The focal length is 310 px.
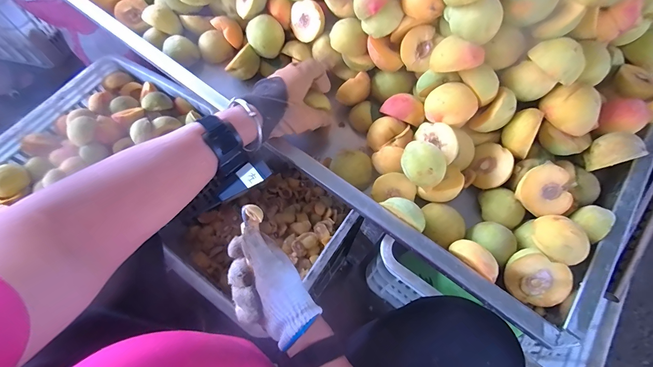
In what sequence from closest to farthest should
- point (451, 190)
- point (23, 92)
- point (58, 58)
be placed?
point (451, 190) < point (23, 92) < point (58, 58)

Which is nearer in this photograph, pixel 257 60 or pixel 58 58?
pixel 257 60

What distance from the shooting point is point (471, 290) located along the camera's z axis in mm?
338

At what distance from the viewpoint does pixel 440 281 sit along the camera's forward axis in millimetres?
566

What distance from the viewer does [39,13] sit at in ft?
2.605

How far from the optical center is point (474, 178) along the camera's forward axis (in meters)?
0.425

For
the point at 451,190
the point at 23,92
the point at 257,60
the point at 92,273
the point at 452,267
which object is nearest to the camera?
the point at 92,273

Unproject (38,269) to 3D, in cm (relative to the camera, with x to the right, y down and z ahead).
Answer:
(-22.3, 6.7, 24.3)

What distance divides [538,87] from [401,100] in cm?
17.0

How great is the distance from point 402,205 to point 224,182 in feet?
0.689

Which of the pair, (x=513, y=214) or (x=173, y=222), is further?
(x=173, y=222)

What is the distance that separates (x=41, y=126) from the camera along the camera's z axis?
68.4 centimetres

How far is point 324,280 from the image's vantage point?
740 millimetres

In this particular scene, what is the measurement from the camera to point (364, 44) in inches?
18.37

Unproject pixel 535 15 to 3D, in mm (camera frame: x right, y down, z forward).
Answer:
(250, -201, 374)

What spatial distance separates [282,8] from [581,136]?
466mm

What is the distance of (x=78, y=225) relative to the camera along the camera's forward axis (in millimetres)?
258

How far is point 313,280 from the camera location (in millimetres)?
513

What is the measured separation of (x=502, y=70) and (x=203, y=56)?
466 millimetres

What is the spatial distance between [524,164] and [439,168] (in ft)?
0.423

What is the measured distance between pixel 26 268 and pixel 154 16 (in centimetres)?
47.0

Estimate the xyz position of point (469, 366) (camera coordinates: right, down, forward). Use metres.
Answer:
(0.170, 0.217, 0.372)
